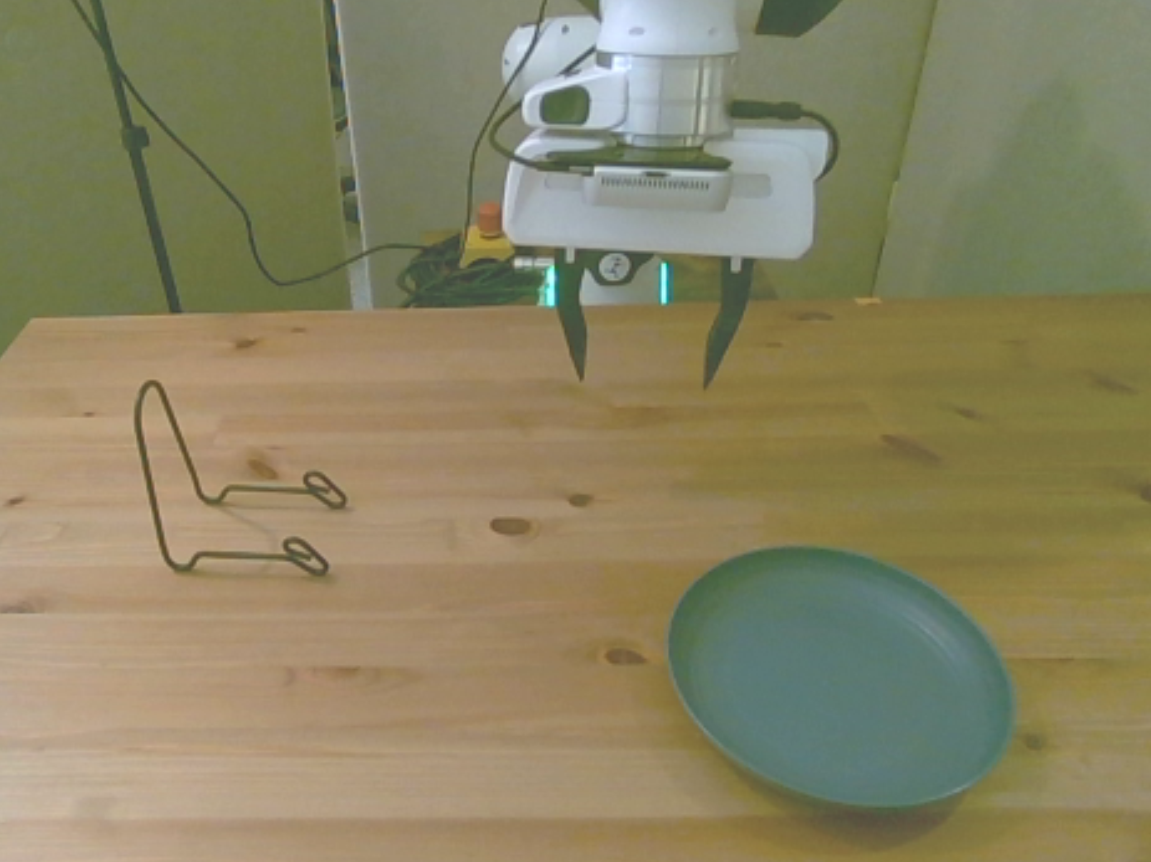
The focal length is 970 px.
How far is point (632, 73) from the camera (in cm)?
56.8
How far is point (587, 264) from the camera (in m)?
0.650
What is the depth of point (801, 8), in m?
0.625
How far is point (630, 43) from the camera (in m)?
0.565
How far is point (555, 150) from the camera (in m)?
0.610
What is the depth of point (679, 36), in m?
0.554
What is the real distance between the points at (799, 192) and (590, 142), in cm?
13.1
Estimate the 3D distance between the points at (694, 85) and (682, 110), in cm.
1.5
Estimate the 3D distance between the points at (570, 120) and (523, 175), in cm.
4.9
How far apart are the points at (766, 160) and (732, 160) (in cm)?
2.0
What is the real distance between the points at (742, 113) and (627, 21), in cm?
9.4
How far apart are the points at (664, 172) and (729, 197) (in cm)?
4.3
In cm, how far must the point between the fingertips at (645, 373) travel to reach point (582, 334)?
5.5
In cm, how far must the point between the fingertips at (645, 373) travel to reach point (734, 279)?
9.3
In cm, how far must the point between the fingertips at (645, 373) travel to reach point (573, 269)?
9.4
